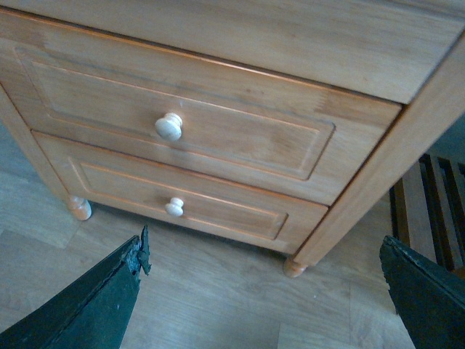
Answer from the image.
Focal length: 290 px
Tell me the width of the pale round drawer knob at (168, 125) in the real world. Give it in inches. 0.9 inches
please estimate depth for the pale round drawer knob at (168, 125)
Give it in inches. 10.3 inches
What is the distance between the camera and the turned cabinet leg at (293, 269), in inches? 19.8 inches
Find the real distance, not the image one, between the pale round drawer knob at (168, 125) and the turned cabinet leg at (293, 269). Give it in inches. 14.0 inches
